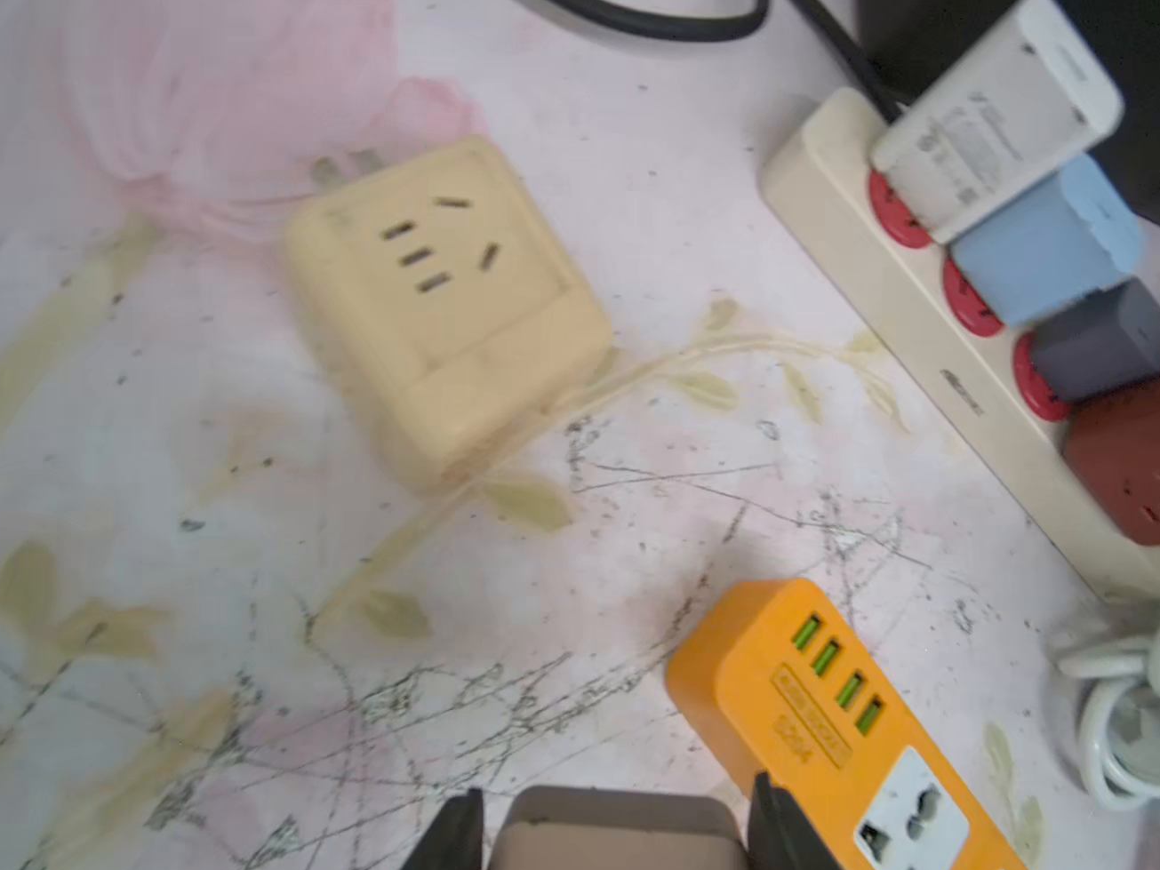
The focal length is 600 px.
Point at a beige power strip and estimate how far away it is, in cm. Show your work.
Pixel: (884, 275)
Endpoints: (800, 129), (1149, 598)
Span in pixels = √((1149 - 800)² + (598 - 129)²) = 585 px
Real span ≈ 24.0 cm
Depth = focal length · real span / span in pixels = 600 · 24.0 / 585 = 24.6 cm
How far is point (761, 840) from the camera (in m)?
0.089
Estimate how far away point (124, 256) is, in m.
0.160
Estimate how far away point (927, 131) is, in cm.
21.2
